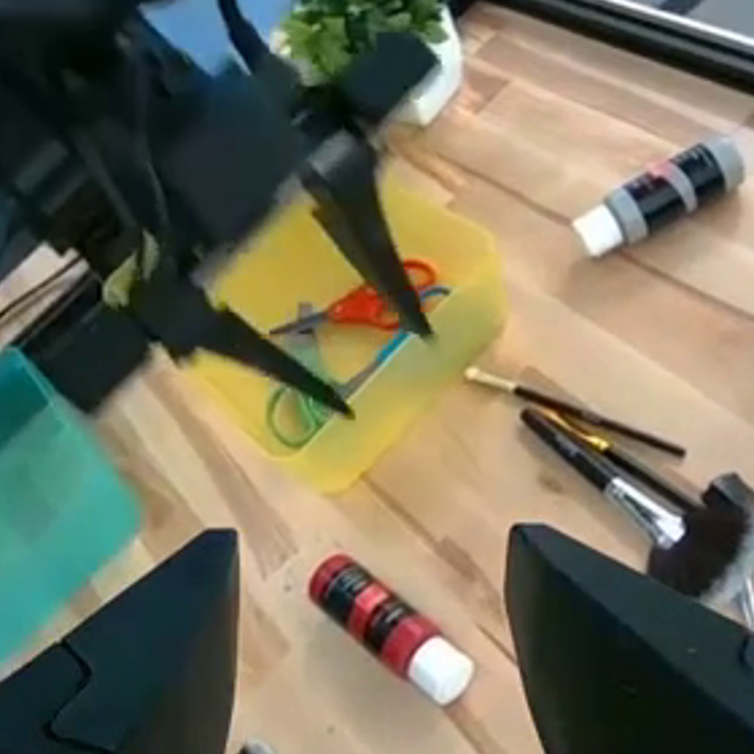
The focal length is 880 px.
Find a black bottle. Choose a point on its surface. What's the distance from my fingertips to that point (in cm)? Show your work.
Where the fingertips would meet: pixel (392, 575), depth: about 10.9 cm
Black bottle: pixel (666, 195), depth: about 51.6 cm
Ahead = object depth - fingertip depth = 51.6 - 10.9 = 40.7 cm
Right of the fingertips: about 20.2 cm
Down from the fingertips: about -15.4 cm
Total distance = sqrt(ahead^2 + right^2 + down^2) = sqrt(40.7^2 + 20.2^2 + (-15.4)^2) = 48.0 cm
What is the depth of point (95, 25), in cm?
25.6
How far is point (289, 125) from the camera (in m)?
0.285
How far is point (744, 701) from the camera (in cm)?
6.6
